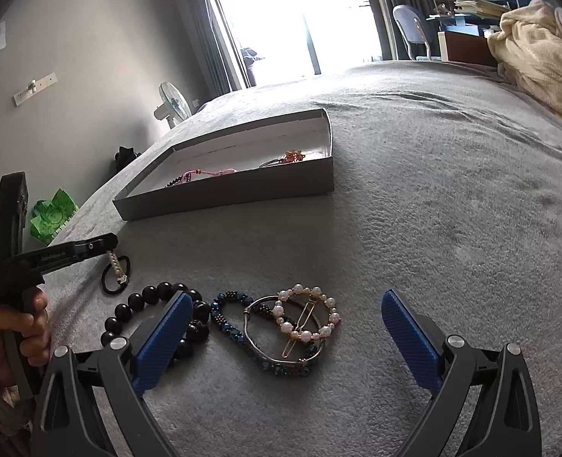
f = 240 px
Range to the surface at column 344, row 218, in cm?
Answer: 18.3 cm.
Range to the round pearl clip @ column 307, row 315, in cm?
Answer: 13.0 cm.
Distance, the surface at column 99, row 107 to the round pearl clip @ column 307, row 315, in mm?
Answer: 1863 mm.
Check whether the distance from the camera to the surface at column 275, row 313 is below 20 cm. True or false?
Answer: True.
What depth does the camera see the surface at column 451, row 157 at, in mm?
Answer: 207 mm.
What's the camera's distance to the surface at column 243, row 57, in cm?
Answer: 231.6 cm.
